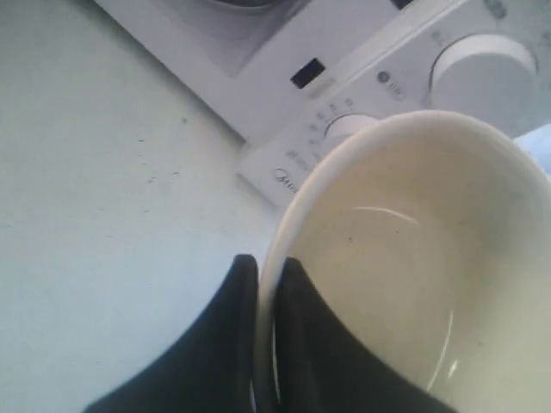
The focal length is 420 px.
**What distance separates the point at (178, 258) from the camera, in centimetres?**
28.7 cm

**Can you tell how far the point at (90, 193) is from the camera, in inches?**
10.7 in

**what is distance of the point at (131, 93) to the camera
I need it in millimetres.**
327 mm

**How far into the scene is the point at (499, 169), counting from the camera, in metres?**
0.166 m

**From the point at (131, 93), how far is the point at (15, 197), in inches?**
4.7 in

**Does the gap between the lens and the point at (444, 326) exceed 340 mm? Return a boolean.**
false

